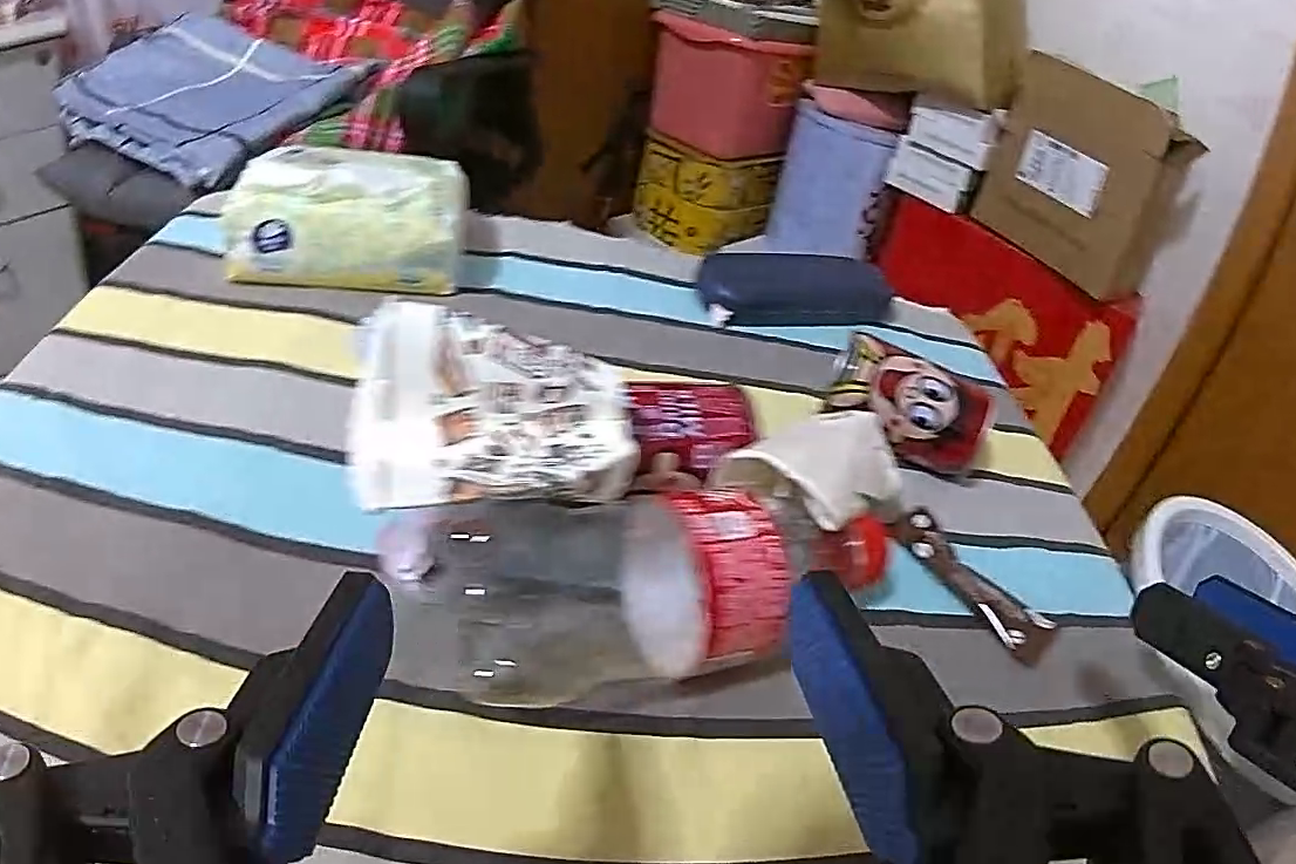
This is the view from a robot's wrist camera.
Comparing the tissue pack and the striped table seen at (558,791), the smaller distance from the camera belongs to the striped table.
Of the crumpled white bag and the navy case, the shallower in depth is the crumpled white bag.
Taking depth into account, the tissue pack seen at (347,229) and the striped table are 11 in apart.
